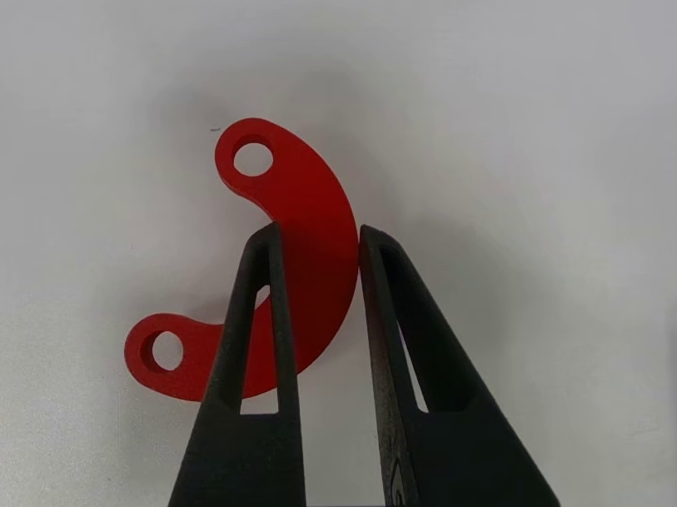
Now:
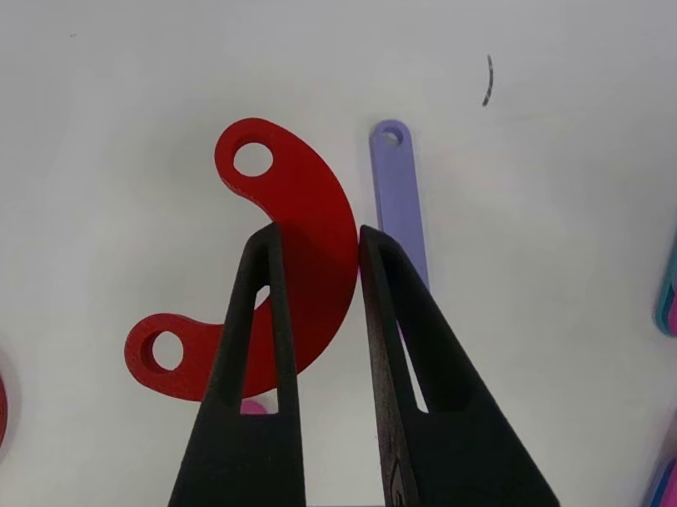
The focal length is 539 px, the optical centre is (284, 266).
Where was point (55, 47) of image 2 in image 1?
[184, 148]
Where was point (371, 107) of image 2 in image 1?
out of view
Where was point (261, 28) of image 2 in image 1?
[514, 131]
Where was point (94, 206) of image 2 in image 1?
hidden
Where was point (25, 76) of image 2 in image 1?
[135, 193]
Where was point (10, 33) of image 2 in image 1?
[117, 121]
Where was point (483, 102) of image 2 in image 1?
out of view
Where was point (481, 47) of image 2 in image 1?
out of view
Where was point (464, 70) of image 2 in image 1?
out of view
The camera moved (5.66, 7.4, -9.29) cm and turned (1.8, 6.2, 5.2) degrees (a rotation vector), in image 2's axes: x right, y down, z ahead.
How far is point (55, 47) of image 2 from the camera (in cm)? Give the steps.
Same point in image 1: (184, 148)
Lens distortion: small
Corrected for the turn = (184, 148) rotated by (-1.8, -6.2, -5.2) degrees = (113, 175)
Shift in y = 175 - 47 = 128 px
Pixels from centre = 175 - 266 = -91 px
Depth = (focal length * move down - pixels from centre * move ahead) / shift = (539 * 7.4 - (-91) * (-9.29)) / 128 = (3988.6 - 845.39) / 128 = 3143.21 / 128 = 24.6 cm
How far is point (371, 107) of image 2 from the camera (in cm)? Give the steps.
Same point in image 1: out of view, so can't triangulate
Depth: about 25.2 cm
